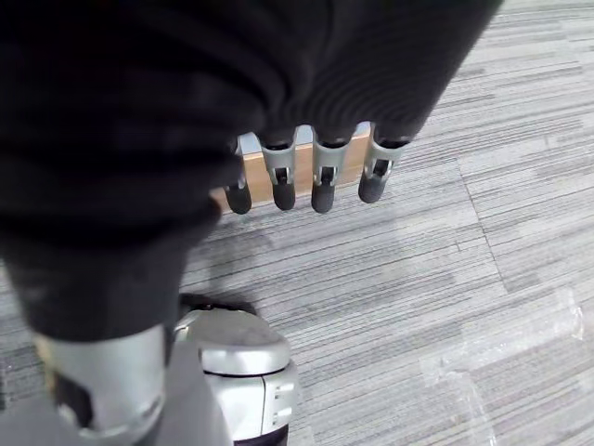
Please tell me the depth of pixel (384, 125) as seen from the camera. Roughly 91 mm
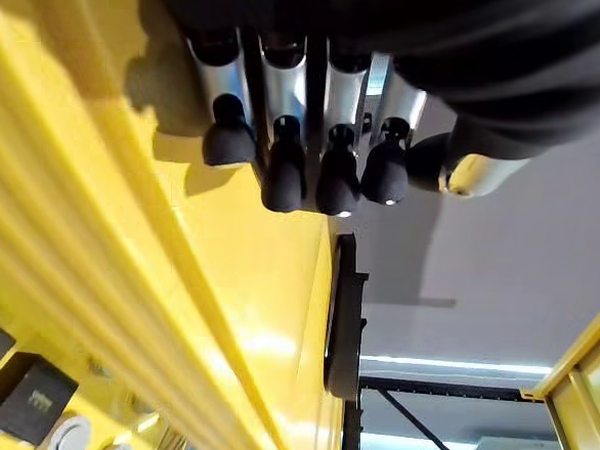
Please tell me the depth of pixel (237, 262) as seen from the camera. Roughly 122 mm
